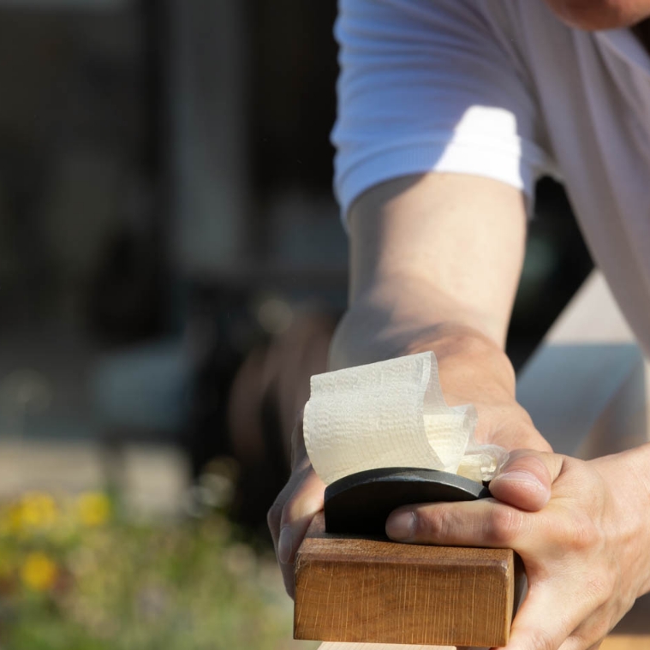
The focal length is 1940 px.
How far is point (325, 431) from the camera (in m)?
0.70
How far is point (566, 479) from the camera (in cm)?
69.6
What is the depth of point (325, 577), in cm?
67.2
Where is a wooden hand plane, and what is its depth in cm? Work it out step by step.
Position in the image: (400, 571)
Edges: (301, 545), (521, 595)
Apparent size = sqrt((521 - 301)**2 + (595 - 545)**2) = 226 px
True size ~ 7.8 cm
Distance from the camera = focal length * true size / apparent size = 1940 * 7.8 / 226 = 67.0 cm
